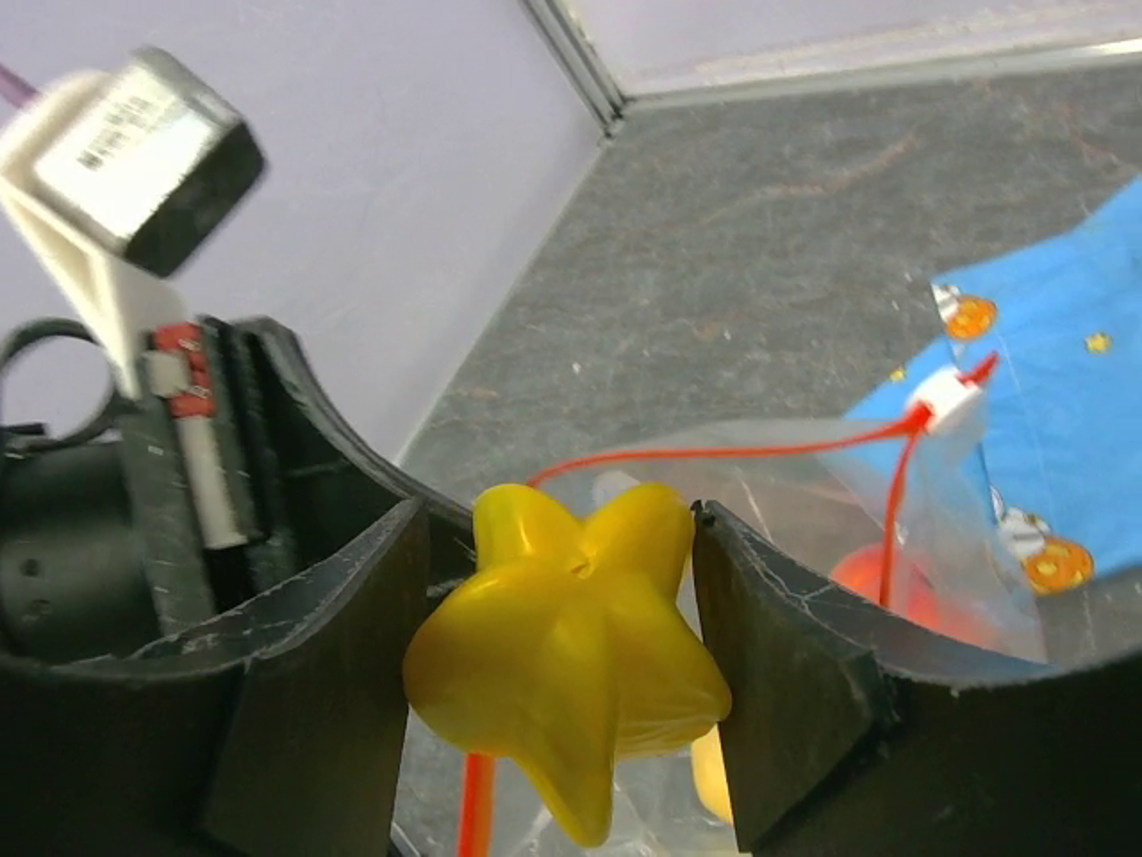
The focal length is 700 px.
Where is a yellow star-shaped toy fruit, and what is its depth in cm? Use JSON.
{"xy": [561, 665], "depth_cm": 10.5}
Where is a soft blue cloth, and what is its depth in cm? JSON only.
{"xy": [1060, 454], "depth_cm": 36.7}
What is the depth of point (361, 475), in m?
0.17
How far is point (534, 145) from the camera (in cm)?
81.5
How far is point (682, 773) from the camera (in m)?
0.40
